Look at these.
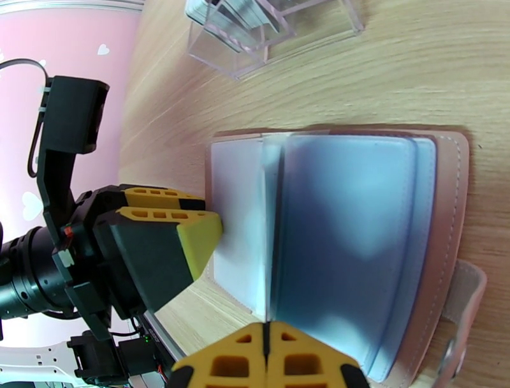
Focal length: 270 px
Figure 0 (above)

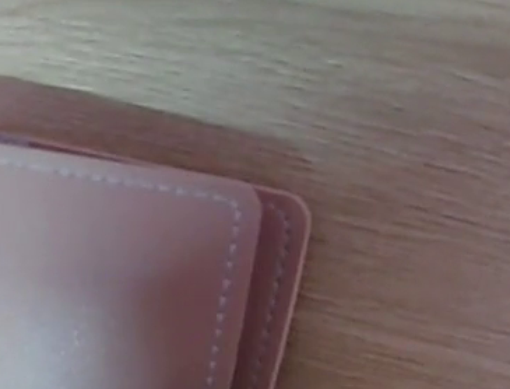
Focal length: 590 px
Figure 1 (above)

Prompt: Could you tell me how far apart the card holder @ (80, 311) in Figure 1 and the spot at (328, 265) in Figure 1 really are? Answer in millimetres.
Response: About 45 mm.

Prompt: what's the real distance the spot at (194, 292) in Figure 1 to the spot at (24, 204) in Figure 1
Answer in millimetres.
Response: Estimated: 35 mm.

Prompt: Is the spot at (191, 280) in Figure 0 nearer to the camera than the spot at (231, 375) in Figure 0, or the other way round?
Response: The spot at (231, 375) in Figure 0 is the nearer one.

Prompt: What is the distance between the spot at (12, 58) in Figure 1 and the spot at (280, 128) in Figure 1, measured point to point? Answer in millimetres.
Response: ~58 mm

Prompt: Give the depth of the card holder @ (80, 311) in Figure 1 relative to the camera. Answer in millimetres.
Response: The depth is 101 mm.

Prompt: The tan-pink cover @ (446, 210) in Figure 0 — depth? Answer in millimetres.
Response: The camera is 74 mm from the tan-pink cover @ (446, 210) in Figure 0.

